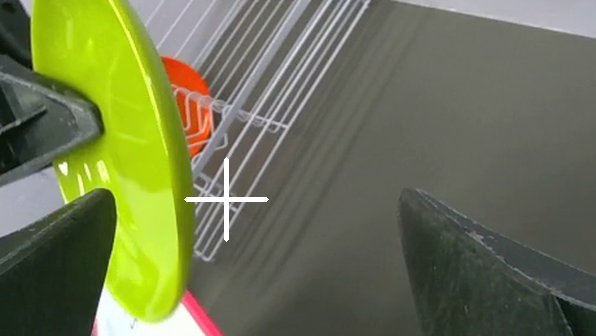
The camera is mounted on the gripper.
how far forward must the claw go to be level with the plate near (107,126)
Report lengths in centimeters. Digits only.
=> 7.1
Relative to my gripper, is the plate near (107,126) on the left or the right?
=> left
